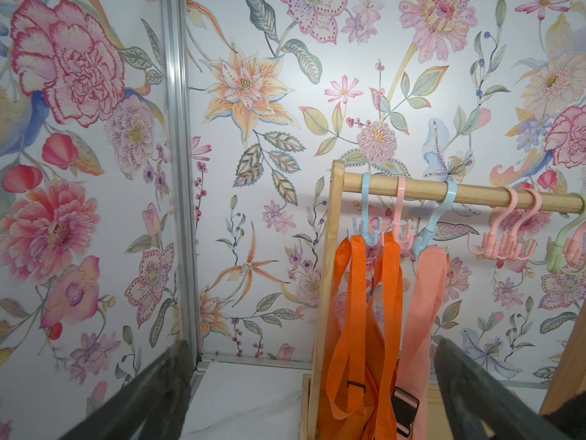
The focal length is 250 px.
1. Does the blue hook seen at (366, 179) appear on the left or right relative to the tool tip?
Right.
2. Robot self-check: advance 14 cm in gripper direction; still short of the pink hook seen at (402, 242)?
Yes.
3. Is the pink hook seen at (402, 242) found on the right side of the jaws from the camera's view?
Yes.
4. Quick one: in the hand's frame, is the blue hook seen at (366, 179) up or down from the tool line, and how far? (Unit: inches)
Down by 1.3 in.
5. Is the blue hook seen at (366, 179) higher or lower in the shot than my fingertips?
Higher.
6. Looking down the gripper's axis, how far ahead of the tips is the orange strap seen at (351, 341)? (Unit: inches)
Roughly 8.0 in.
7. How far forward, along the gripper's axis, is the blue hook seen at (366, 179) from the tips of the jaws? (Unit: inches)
Roughly 11.2 in.
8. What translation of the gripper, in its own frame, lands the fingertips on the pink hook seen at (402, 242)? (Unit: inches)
Right by 5.5 in / down by 4.9 in / forward by 10.6 in.
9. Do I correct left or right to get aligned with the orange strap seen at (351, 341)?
Right.
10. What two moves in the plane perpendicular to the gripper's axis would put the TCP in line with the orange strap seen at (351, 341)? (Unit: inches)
Right by 2.3 in / down by 10.1 in.
